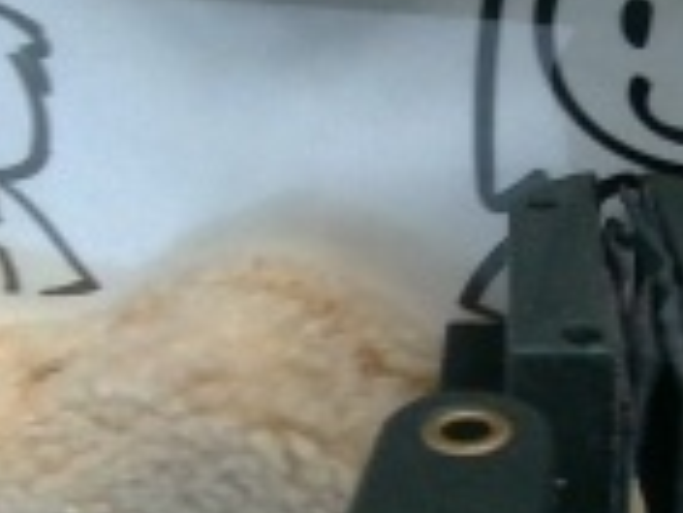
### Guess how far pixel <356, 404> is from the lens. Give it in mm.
The camera is 116 millimetres from pixel <356, 404>.

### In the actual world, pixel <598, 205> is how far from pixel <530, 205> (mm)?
Straight line: 7 millimetres.

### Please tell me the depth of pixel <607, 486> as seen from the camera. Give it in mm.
It's 78 millimetres away.

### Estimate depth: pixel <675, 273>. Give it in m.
It's roughly 0.086 metres from the lens.

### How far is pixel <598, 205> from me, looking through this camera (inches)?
Looks like 4.0 inches.

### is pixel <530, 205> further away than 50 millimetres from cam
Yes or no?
Yes.

